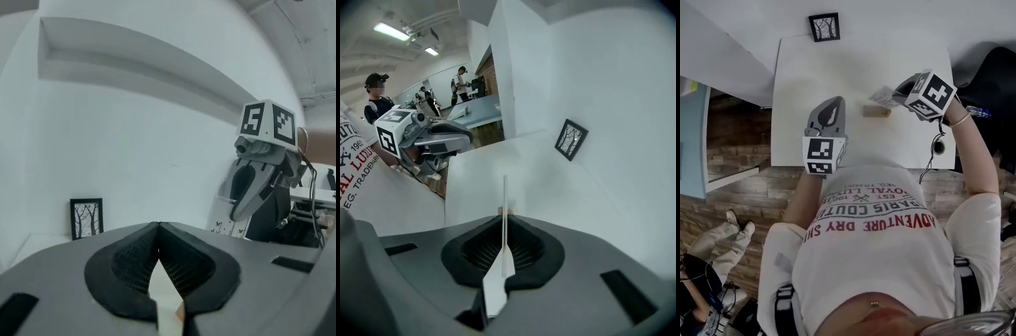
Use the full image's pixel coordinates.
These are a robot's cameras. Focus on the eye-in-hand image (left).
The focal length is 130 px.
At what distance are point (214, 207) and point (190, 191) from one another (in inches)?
17.73

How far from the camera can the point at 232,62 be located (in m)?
0.54

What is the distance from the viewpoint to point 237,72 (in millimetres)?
560

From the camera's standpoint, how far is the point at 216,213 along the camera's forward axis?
19.3cm

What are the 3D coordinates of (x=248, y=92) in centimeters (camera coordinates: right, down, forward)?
(47.6, -43.3, 62.0)

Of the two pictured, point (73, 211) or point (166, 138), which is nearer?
point (73, 211)

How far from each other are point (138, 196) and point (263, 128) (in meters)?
0.46

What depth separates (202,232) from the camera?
0.09 meters

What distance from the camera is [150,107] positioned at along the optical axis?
0.50 meters

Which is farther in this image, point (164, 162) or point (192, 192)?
point (192, 192)

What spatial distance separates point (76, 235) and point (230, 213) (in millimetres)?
464

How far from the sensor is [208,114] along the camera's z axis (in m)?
0.68

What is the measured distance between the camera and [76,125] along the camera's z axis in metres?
0.37

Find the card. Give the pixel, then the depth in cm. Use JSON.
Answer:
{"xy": [224, 229], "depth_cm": 19.0}

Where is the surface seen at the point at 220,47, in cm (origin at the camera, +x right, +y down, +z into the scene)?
(28.7, -61.2, 48.5)

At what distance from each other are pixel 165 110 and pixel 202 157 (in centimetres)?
31.2

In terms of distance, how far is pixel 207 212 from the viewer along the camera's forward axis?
2.364 ft

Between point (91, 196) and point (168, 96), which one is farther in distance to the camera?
point (168, 96)
